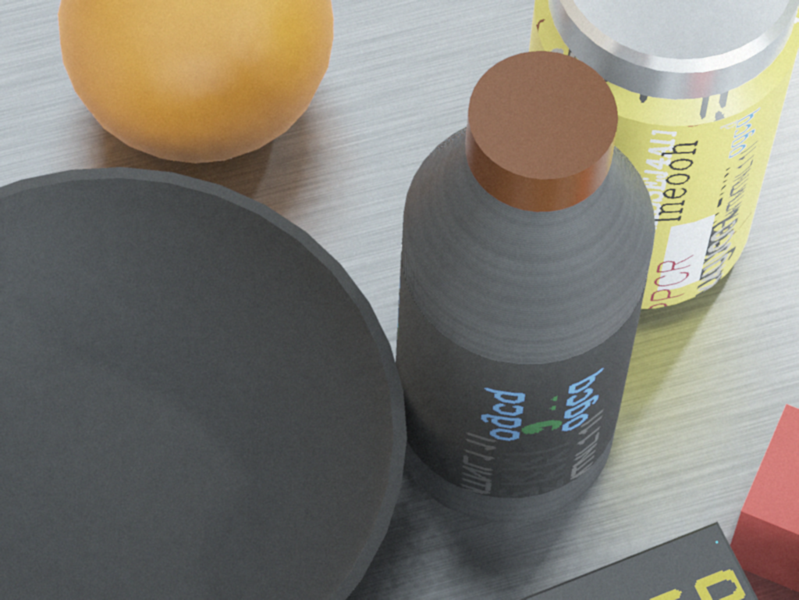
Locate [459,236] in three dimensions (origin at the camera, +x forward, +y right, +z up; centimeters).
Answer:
(59.0, 1.2, 1.3)

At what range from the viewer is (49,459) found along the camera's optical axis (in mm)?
684

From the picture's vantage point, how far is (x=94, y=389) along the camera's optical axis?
27.27 inches

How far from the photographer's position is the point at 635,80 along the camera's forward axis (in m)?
0.620

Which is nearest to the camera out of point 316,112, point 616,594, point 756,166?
point 616,594

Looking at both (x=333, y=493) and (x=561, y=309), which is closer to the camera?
(x=561, y=309)

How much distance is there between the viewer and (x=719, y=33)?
24.25 inches

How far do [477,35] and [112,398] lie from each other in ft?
0.462

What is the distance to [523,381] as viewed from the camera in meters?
0.616

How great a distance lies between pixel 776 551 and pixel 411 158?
0.143 metres

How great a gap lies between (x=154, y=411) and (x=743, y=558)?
0.145 metres

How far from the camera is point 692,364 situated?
0.704m

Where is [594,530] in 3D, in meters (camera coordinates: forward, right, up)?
(0.683, 0.047, -0.055)

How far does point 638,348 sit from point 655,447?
27mm

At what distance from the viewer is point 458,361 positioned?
24.26 inches

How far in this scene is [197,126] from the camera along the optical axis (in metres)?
0.689

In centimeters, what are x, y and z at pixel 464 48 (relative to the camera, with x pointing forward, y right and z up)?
(74.6, 1.7, 6.5)

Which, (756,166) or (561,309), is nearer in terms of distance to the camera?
(561,309)

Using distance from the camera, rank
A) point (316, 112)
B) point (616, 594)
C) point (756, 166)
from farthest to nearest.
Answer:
point (316, 112)
point (756, 166)
point (616, 594)

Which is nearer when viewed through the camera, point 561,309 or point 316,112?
point 561,309

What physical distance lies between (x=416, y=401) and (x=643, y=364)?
0.077 m

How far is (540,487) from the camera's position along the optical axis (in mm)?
667

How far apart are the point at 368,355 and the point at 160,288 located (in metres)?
0.060
